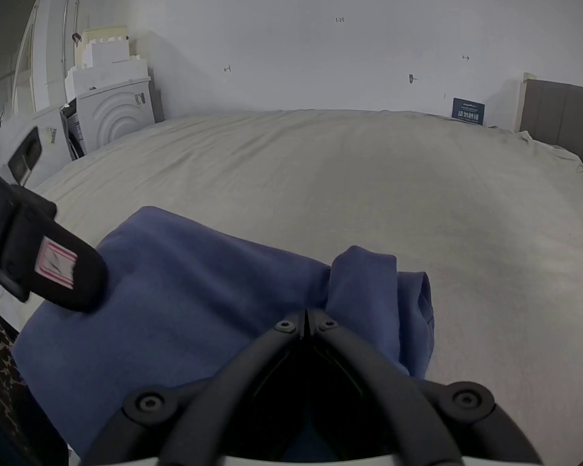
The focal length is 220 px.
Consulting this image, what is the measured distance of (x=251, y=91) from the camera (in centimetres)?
105.1

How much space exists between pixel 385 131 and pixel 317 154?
24.1 cm

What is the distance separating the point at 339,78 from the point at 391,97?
0.874ft

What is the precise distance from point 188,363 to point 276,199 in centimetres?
18.4

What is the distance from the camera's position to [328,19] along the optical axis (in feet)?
2.302

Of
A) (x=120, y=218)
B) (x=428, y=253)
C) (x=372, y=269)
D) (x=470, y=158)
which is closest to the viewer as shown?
(x=372, y=269)

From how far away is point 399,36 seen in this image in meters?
0.649

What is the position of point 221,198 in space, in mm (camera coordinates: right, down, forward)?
(-84, -40, 256)

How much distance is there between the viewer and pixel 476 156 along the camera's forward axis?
0.321 m

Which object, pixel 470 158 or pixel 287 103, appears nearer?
pixel 470 158

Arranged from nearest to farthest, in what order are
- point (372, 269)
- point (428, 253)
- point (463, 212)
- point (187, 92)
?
point (372, 269), point (428, 253), point (463, 212), point (187, 92)

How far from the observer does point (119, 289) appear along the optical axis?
11.4cm

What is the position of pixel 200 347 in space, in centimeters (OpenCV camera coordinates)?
(-4.9, 6.1, 10.4)

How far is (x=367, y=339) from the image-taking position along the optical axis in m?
0.092

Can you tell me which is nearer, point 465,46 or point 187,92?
point 465,46

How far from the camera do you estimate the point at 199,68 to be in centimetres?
104.7

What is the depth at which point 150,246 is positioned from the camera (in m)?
0.132

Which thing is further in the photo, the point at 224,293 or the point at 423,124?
the point at 423,124

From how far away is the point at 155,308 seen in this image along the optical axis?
0.111m

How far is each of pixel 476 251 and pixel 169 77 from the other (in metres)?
1.776

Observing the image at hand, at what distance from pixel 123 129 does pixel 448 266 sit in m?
1.584

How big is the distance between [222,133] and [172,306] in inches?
20.91

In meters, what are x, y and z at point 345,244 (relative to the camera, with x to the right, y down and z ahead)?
(0.044, 0.010, 0.179)
